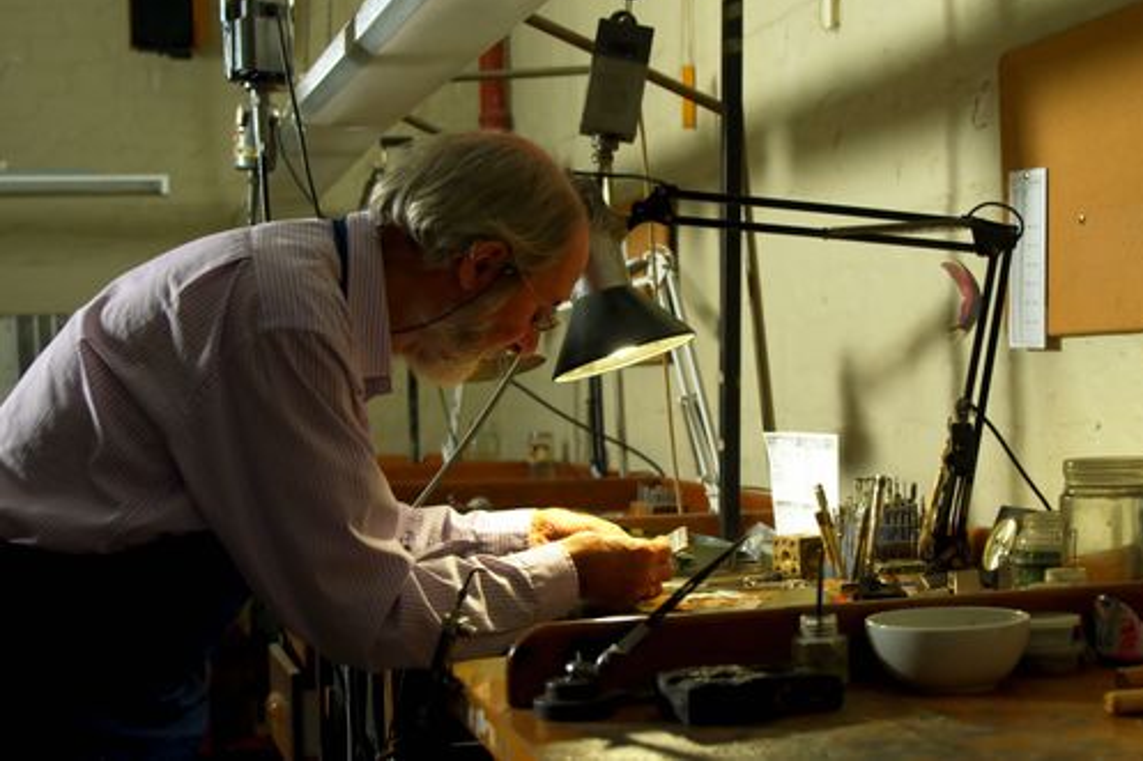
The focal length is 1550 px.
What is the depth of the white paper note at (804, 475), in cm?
234.0
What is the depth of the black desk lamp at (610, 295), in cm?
190.9
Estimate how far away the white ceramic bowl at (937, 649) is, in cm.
137.5
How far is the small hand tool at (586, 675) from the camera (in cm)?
129.7
